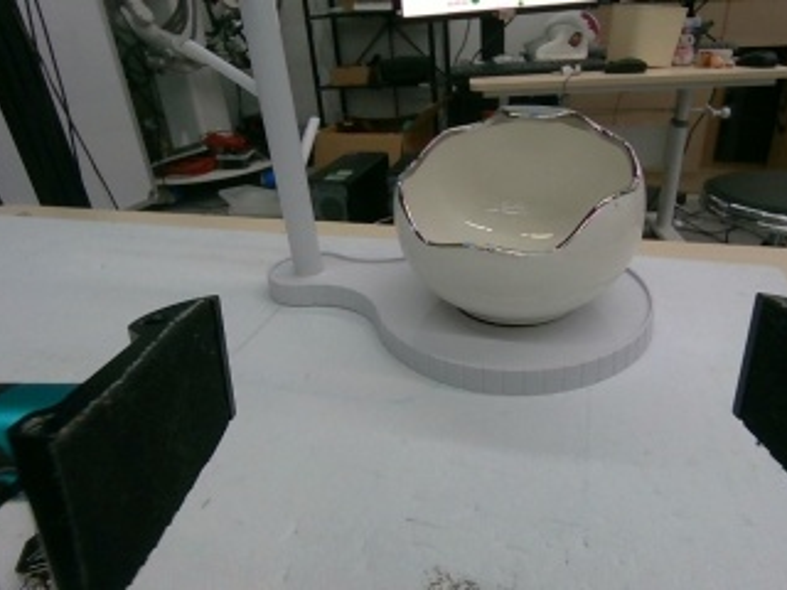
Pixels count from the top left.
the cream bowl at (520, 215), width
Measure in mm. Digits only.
128

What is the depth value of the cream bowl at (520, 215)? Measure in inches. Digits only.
13.4

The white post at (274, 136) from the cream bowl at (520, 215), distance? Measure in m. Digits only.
0.162

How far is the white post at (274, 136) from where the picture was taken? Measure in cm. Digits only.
33.1

